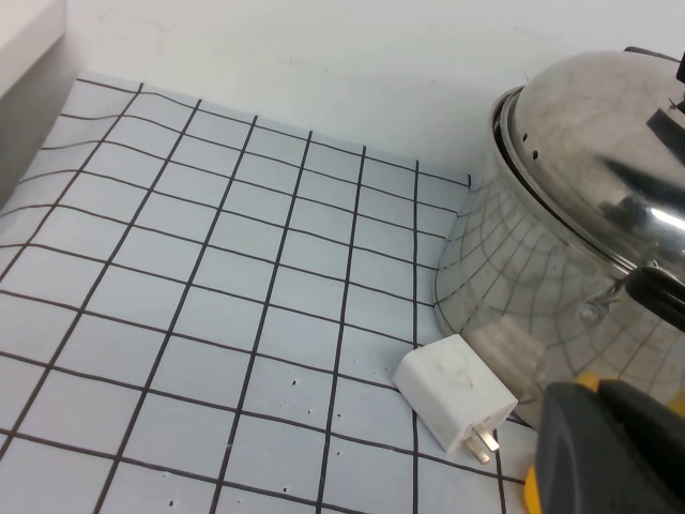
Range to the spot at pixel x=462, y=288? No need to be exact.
That's 18 in.
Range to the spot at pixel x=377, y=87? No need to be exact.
That's 24 in.
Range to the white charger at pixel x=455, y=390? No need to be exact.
That's 16 in.
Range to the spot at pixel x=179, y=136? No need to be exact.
That's 23 in.
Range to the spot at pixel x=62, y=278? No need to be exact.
That's 17 in.
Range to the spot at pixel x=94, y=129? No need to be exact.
That's 22 in.
